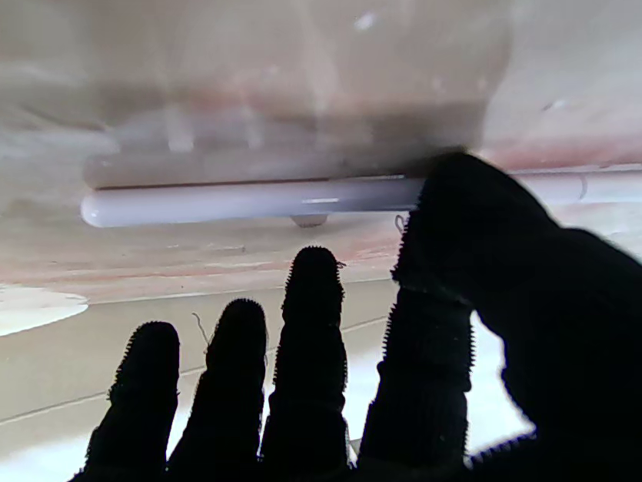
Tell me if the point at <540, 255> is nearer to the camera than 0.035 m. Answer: No
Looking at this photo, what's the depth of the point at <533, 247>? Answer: 0.064 m
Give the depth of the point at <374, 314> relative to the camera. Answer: 0.383 m
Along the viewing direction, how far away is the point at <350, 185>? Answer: 0.102 m
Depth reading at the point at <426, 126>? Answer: 0.078 m
